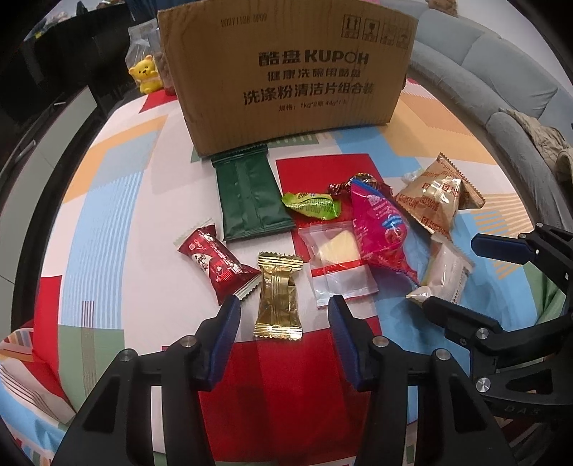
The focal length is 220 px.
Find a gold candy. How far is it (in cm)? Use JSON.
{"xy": [277, 321], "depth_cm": 13.0}
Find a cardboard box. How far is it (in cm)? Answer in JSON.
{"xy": [259, 70], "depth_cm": 13.0}
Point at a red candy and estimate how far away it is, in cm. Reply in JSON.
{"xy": [229, 277], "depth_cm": 13.1}
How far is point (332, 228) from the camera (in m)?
0.152
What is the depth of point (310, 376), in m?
0.119
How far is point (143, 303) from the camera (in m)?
0.139
